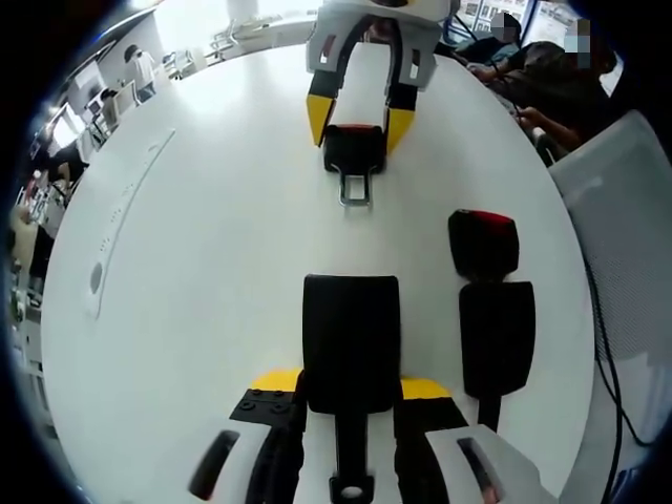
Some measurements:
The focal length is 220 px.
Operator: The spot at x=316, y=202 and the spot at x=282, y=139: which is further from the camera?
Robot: the spot at x=282, y=139
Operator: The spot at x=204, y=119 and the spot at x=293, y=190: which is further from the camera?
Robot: the spot at x=204, y=119
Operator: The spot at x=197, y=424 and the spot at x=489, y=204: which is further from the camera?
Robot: the spot at x=489, y=204
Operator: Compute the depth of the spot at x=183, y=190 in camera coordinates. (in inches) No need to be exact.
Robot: 7 inches
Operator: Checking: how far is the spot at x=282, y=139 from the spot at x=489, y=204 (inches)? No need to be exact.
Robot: 8 inches
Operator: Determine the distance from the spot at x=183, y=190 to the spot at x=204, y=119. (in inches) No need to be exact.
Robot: 6 inches
